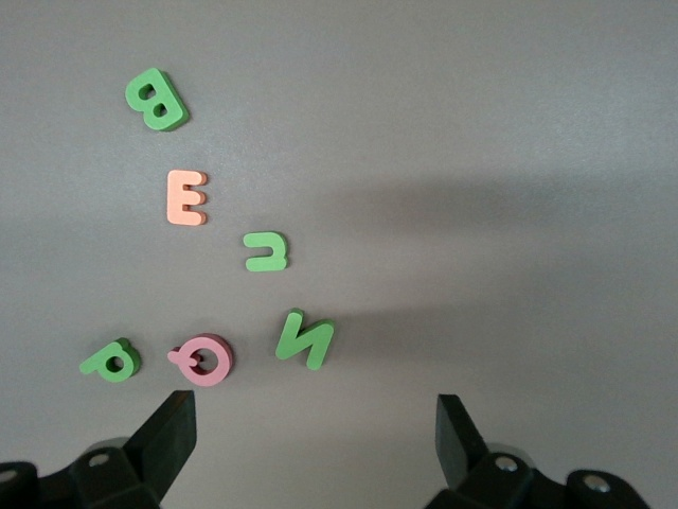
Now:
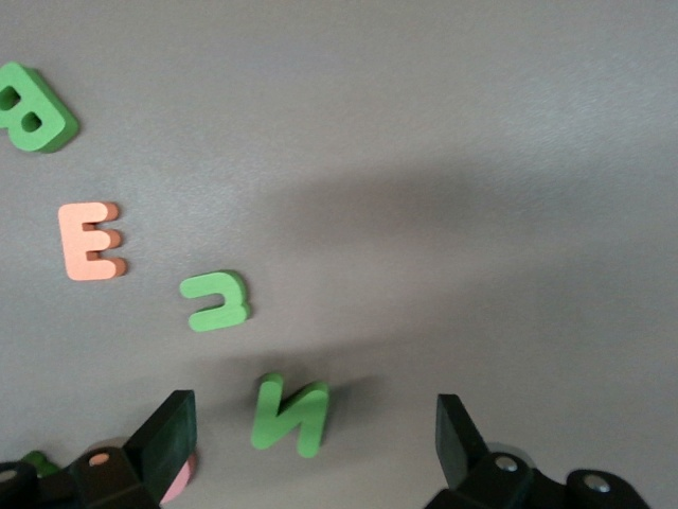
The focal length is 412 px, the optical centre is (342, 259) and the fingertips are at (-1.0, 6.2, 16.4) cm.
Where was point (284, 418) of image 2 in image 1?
[300, 340]
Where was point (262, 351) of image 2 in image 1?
[292, 291]
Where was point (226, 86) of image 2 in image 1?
[295, 102]
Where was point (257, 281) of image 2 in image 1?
[296, 242]
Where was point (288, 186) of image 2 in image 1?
[329, 179]
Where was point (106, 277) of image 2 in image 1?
[192, 224]
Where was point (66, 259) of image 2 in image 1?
[168, 207]
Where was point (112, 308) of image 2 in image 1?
[192, 246]
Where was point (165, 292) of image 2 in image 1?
[231, 240]
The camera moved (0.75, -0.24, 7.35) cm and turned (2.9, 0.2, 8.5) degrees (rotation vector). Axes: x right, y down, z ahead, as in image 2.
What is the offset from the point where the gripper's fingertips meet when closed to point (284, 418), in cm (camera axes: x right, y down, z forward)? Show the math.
Same point in image 1: (300, 340)
Lens distortion: small
Without the rotation = (300, 340) rotated by (-2.9, -0.2, -8.5) degrees = (312, 367)
Parallax in y = 367 − 418 = -51 px
Pixels from centre = 367 − 259 = 108 px
Depth = (focal length × move down − pixels from centre × move ahead) / parallax = (412 × (-0.24) − 108 × 7.35) / (-51) = (-98.88 − 793.8) / (-51) = -892.68 / (-51) = 17.5 cm
Right of the camera = (x − centre x) × depth / focal length = (284 − 342) × 17.5 / 412 = -2.5 cm
Down from the camera = (y − centre y) × depth / focal length = (418 − 259) × 17.5 / 412 = 6.8 cm
From the fingertips = (right, down, depth) − fingertips = (-2.5, 6.8, 17.5) − (-1.0, 6.2, 16.4) = (-1.5, 0.6, 1.1) cm
Between the fingers? maybe
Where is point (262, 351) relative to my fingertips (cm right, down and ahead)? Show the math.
Same point in image 1: (292, 291)
Lens distortion: small
Without the rotation = (292, 291) rotated by (-2.9, -0.2, -8.5) degrees = (297, 319)
Parallax in x = 297 − 262 = 35 px
Pixels from centre = 297 − 342 = -45 px
Depth = (focal length × move right − pixels from centre × move ahead) / parallax = (412 × 0.75 − (-45) × 7.35) / 35 = (309 − (-330.75)) / 35 = 639.75 / 35 = 18.3 cm
Right of the camera = (x − centre x) × depth / focal length = (262 − 342) × 18.3 / 412 = -3.6 cm
Down from the camera = (y − centre y) × depth / focal length = (351 − 259) × 18.3 / 412 = 4.1 cm
From the fingertips = (right, down, depth) − fingertips = (-3.6, 4.1, 18.3) − (-1.0, 6.2, 16.4) = (-2.6, -2.1, 1.9) cm
Between the fingers? no
